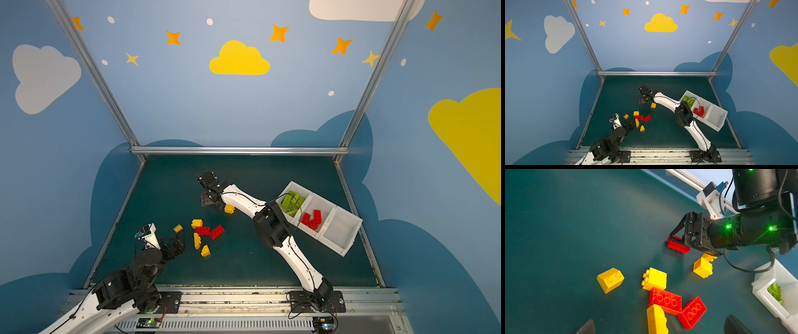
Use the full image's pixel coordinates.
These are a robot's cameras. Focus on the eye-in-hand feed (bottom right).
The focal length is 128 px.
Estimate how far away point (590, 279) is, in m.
0.222
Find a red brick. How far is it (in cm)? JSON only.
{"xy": [665, 301], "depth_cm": 25.1}
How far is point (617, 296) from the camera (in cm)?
22.9
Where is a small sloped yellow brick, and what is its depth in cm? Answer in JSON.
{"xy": [610, 280], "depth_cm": 21.0}
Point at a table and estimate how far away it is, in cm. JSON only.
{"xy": [536, 223], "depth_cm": 23.0}
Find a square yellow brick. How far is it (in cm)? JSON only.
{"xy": [654, 279], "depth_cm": 24.6}
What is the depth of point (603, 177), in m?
0.382
